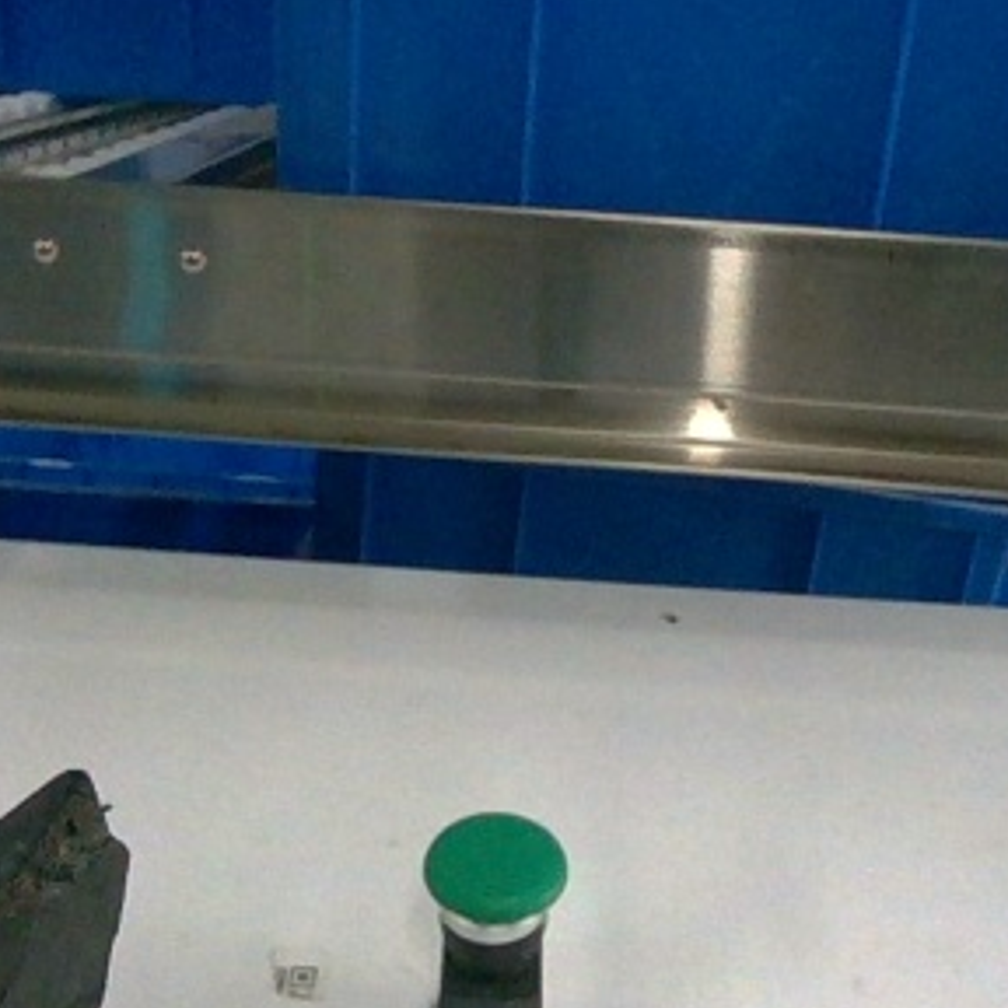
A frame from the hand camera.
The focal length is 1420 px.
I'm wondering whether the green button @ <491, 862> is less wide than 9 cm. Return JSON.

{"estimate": true}

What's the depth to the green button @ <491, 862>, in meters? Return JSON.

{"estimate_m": 0.372}

